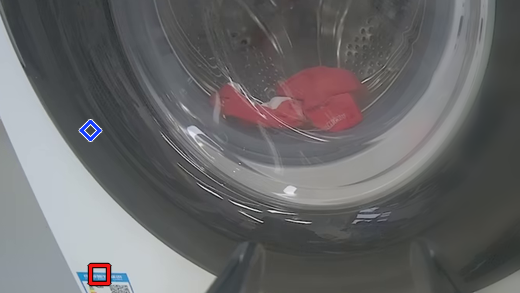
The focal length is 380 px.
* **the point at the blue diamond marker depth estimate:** 0.413 m
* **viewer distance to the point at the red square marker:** 0.552 m
